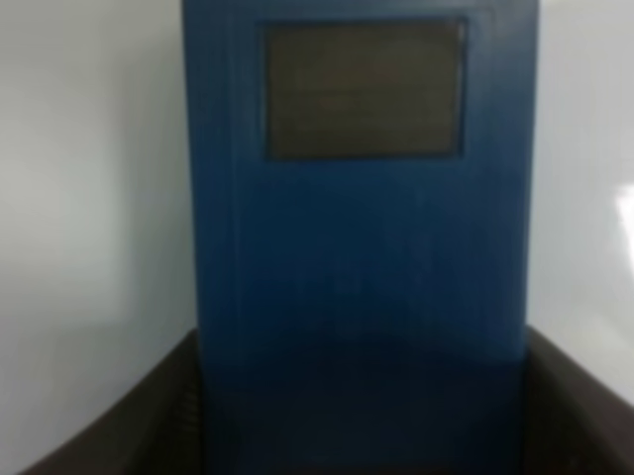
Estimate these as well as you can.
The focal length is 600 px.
Quick one: depth of the point at 88,319? Roughly is fine.
14 cm

distance camera the point at 65,180
Roughly is fine.
14 cm

what depth is the point at 553,392 at
Roughly is fine.
9 cm

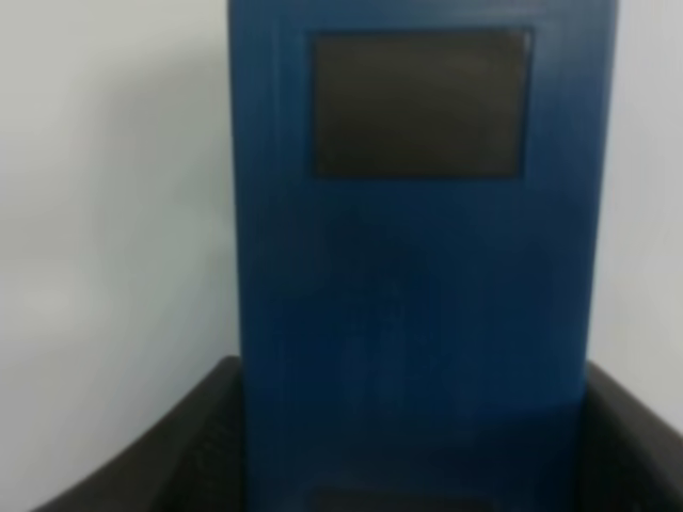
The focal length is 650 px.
Quick one: depth of the eraser at pixel 416,268? Roughly is fine.
9 cm

distance camera the point at 616,401
Roughly is fine.
9 cm

what depth is the point at 19,382 at
Roughly is fine.
16 cm

